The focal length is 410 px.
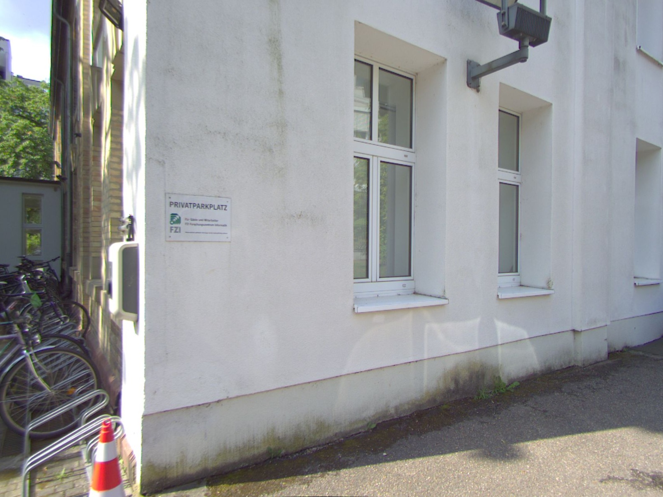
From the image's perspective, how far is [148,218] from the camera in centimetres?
667

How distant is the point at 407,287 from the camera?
143 inches

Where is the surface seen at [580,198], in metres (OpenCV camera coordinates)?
(3.37, -0.65, 5.57)

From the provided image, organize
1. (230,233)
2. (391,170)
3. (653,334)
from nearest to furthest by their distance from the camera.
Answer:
(230,233), (391,170), (653,334)

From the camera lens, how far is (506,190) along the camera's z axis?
4.52m

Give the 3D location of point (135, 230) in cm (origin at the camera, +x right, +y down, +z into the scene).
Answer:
(-342, -31, 709)

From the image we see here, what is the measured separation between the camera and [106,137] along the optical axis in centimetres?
1108

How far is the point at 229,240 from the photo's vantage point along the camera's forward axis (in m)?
3.37

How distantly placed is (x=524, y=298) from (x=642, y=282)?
3.69 metres

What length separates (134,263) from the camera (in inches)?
279

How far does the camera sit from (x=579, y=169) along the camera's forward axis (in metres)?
5.51

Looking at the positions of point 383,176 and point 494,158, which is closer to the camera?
point 383,176

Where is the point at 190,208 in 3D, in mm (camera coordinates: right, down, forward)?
(-1735, -467, 5018)

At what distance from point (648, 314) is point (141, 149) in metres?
9.15

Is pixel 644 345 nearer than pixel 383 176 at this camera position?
No

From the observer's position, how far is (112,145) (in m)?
10.2

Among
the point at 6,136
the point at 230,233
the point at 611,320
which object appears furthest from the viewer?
the point at 6,136

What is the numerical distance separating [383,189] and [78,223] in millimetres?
15204

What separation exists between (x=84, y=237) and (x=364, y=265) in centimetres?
1516

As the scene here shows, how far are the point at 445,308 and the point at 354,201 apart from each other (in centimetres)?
144

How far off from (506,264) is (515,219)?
52cm

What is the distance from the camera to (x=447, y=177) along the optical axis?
5.00 meters

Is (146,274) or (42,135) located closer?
(146,274)
